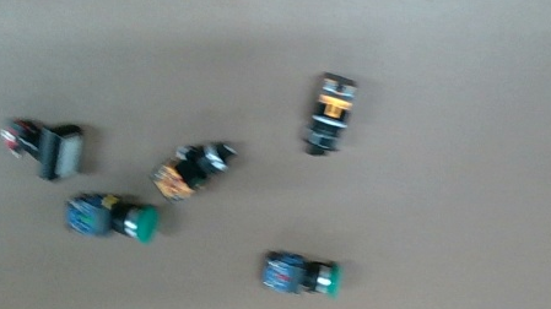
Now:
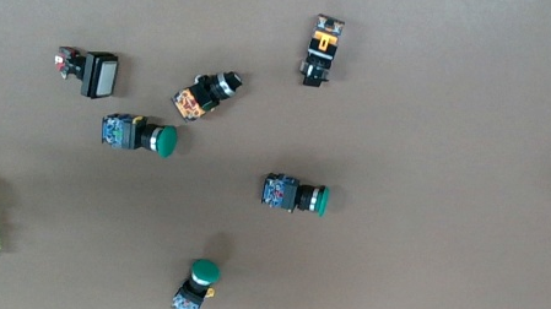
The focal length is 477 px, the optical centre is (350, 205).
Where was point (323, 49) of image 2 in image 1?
[331, 115]
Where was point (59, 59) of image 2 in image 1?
[10, 136]
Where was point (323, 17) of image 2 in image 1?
[331, 79]
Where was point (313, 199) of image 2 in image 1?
[322, 279]
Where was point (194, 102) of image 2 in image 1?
[178, 180]
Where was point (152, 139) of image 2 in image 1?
[128, 222]
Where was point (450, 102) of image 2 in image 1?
[475, 164]
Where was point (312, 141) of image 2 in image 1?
[318, 214]
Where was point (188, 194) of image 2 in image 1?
[174, 279]
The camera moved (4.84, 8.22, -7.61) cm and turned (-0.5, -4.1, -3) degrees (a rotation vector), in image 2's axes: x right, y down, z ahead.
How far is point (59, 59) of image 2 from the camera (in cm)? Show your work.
In image 1: (10, 136)
Lens distortion: small
Without the rotation = (10, 136) rotated by (0.5, 4.1, 3) degrees = (63, 119)
Disparity in y = 119 - 59 = 60 px
Pixels from centre = 119 - 205 = -86 px
Depth = (focal length * move down - pixels from centre * move ahead) / disparity = (477 * 8.22 - (-86) * (-7.61)) / 60 = (3920.94 - 654.46) / 60 = 3266.48 / 60 = 54.4 cm
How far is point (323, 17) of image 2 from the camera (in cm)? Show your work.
In image 1: (331, 79)
Lens distortion: small
Without the rotation = (331, 79) rotated by (0.5, 4.1, 3) degrees = (372, 75)
Disparity in y = 75 - 17 = 58 px
Pixels from centre = 75 - 205 = -130 px
Depth = (focal length * move down - pixels from centre * move ahead) / disparity = (477 * 8.22 - (-130) * (-7.61)) / 58 = (3920.94 - 989.3) / 58 = 2931.64 / 58 = 50.5 cm
